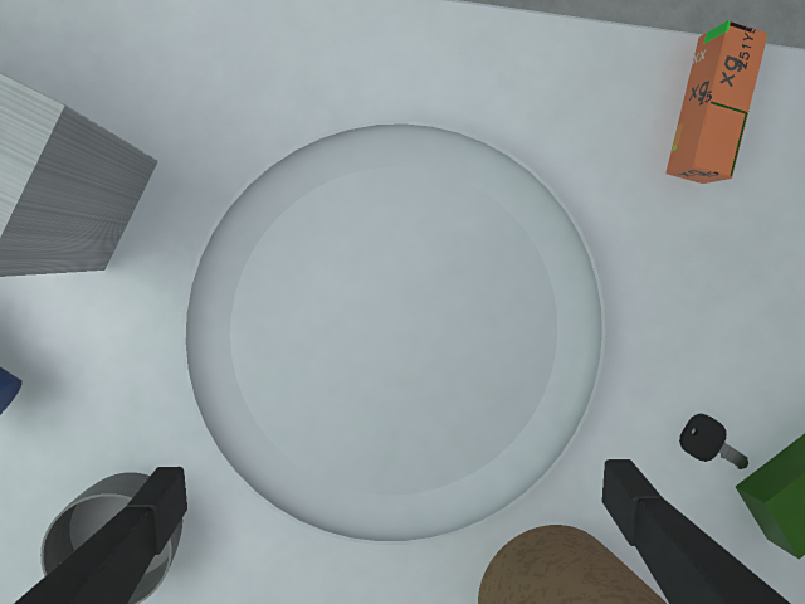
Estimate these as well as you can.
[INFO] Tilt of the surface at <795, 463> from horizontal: 90°
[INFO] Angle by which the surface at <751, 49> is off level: 0°
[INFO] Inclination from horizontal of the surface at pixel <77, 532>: 1°
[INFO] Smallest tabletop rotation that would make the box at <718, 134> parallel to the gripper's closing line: 77°
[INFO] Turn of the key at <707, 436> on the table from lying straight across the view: 32°
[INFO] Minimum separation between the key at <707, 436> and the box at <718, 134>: 127 millimeters
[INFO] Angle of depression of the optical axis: 81°
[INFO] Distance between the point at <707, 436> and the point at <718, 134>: 163 millimeters
